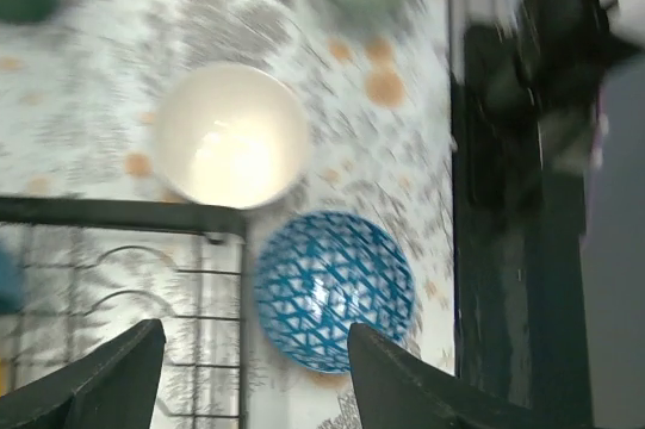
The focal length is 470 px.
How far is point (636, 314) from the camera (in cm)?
41.8
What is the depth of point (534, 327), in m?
0.404
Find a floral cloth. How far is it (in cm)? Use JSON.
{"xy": [1, 110], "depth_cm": 39.1}
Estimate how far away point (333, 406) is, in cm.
36.9
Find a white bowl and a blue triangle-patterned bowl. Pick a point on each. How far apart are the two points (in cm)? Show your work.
White bowl: pixel (233, 135), depth ≈ 40.6 cm
Blue triangle-patterned bowl: pixel (330, 274), depth ≈ 37.8 cm
Difference across the image ≈ 14.6 cm
Depth difference = 40.6 − 37.8 = 2.8 cm
Total distance = √(difference across the image² + depth difference²) = √(14.6² + 2.8²) = 14.9 cm
